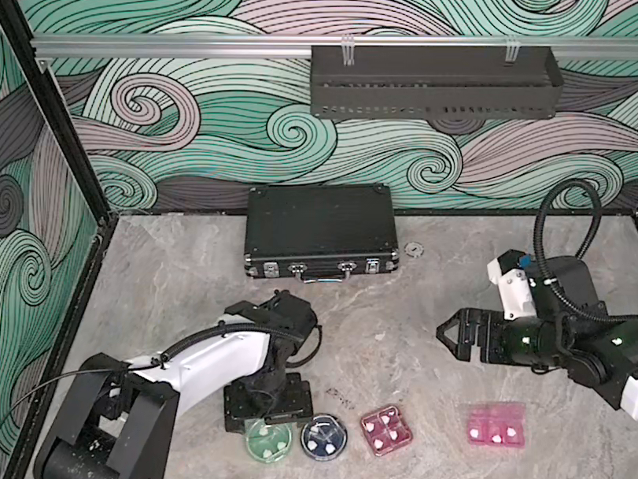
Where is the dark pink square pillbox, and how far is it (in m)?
(385, 429), 0.908 m
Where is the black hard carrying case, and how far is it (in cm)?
(331, 235), 113.1 cm
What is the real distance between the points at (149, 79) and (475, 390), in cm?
80.0
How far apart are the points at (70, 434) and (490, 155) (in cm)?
94.7
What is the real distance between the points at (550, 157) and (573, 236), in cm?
17.4
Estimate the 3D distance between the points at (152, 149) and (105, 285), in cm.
28.9
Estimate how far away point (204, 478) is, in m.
0.874
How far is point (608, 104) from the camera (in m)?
1.080
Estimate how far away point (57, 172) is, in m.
1.104
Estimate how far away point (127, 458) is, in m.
0.470
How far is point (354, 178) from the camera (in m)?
1.210
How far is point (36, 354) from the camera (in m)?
1.030
